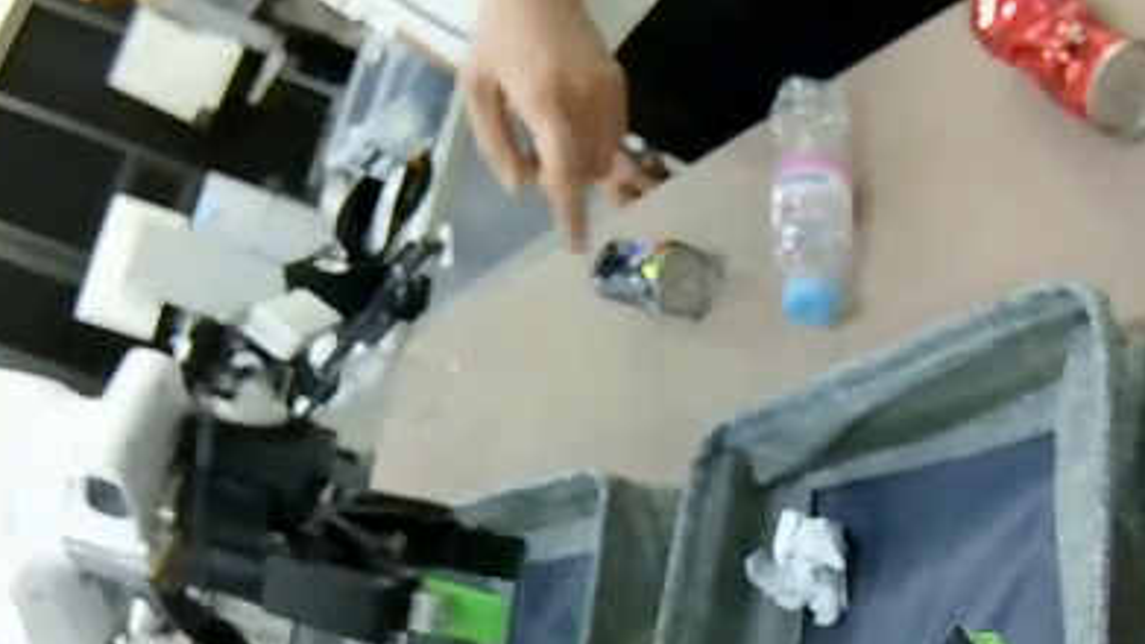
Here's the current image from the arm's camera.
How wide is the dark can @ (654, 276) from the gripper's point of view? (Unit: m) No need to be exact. 0.05 metres
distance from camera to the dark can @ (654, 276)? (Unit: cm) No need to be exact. 75 centimetres
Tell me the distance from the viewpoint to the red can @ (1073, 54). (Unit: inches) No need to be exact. 19 inches
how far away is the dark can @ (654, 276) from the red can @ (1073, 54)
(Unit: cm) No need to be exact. 35 centimetres
